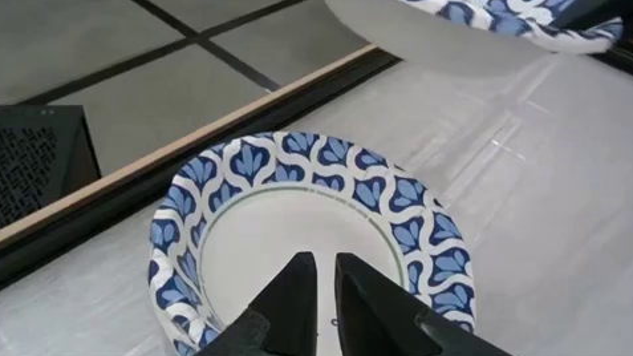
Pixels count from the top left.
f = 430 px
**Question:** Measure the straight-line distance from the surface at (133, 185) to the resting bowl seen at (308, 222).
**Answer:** About 126 mm.

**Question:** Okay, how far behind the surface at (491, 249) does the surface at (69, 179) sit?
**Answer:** Something like 332 mm.

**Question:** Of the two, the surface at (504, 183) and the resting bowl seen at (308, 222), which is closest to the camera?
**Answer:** Going with the resting bowl seen at (308, 222).

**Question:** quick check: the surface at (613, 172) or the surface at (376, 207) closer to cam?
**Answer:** Pretty sure it's the surface at (376, 207).

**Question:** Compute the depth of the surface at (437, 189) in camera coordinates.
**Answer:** Estimated at 374 mm.

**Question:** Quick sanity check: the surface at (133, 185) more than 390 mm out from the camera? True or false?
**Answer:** false

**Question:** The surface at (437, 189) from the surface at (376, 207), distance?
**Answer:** I get 90 mm.

